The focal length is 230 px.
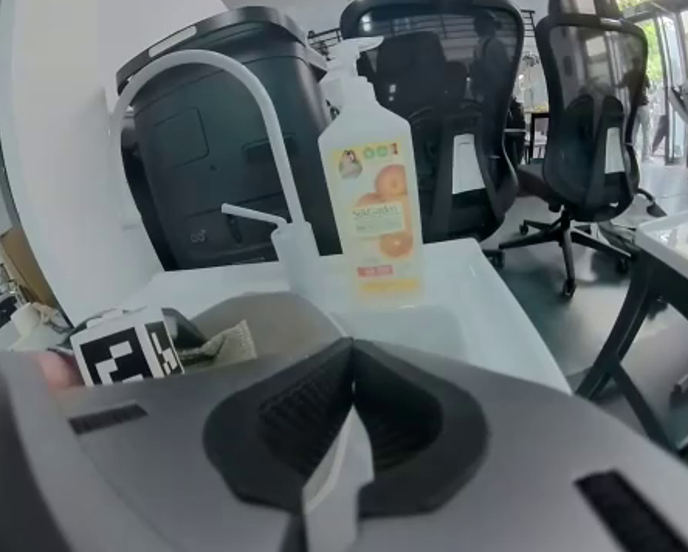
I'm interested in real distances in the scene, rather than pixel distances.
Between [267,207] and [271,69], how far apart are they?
1.059 ft

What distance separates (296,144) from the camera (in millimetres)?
472

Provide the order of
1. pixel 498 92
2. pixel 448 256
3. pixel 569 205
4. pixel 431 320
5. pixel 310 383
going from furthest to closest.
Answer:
pixel 569 205 → pixel 498 92 → pixel 448 256 → pixel 431 320 → pixel 310 383

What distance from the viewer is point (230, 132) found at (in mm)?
436

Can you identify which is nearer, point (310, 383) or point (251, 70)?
point (310, 383)

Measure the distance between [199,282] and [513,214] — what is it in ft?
5.822

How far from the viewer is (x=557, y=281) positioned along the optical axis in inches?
32.34

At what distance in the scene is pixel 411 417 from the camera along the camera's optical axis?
7.8cm

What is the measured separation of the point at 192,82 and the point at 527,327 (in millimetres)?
736

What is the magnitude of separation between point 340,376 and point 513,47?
2.705 feet

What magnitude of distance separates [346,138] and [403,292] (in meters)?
0.192

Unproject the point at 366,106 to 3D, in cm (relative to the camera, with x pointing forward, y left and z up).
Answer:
(19.3, -2.1, 16.7)

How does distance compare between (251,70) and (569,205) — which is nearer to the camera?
(251,70)

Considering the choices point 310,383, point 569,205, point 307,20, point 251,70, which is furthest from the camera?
point 307,20

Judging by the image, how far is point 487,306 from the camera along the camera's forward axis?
239 mm

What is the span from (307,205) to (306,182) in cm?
5.6

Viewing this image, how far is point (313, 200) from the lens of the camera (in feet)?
1.767

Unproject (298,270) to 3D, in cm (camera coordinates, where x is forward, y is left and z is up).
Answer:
(31.5, 6.1, 0.7)

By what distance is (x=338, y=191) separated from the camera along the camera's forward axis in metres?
0.234

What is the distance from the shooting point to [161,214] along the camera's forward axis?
0.544m

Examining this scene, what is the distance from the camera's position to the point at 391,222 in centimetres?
24.2

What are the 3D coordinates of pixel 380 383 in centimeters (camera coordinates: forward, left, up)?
(9.4, -1.4, -4.4)

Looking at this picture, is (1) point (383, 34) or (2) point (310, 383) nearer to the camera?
(2) point (310, 383)
